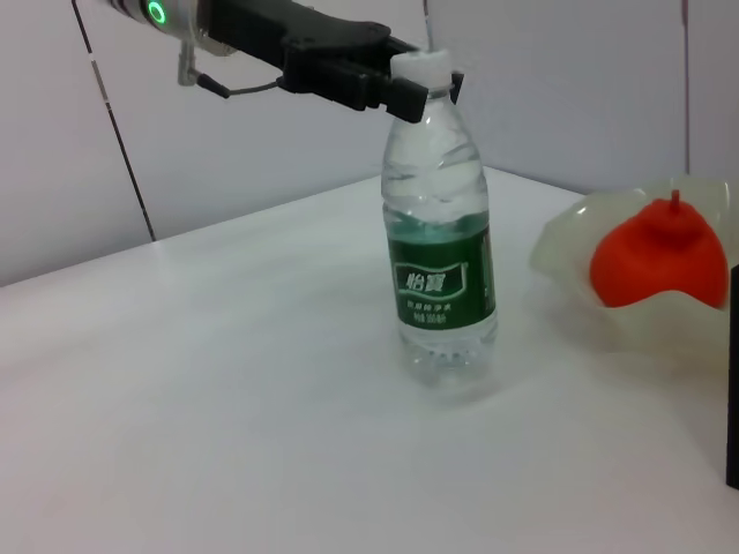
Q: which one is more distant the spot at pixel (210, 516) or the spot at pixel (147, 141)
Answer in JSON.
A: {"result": "spot at pixel (147, 141)"}
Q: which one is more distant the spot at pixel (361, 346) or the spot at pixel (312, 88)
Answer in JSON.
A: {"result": "spot at pixel (361, 346)"}
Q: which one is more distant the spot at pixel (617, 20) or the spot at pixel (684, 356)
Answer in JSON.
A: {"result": "spot at pixel (617, 20)"}
